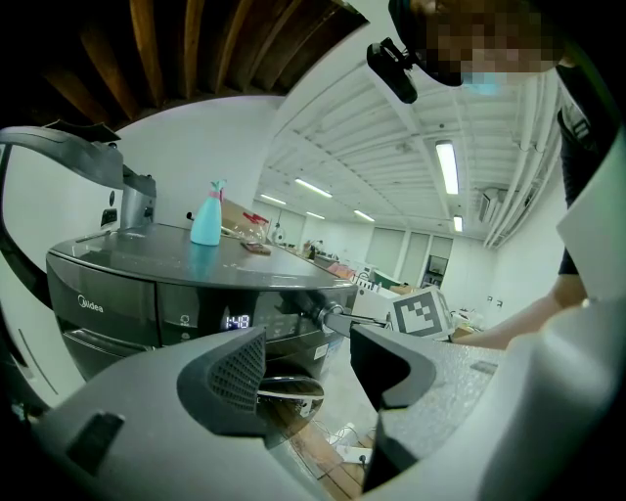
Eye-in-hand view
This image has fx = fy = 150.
Q1. From the camera, how far is the dial at 334,319 (centimetres)?
A1. 23.5

Q2. How far is the lit display at 236,322 from me, looking through this camera (centimetres)?
A2. 17.5

Q3. Find how much deeper point 391,135 is than the blue spray bottle at 207,215 in this image. Give it in centimetres.
A3. 127.9

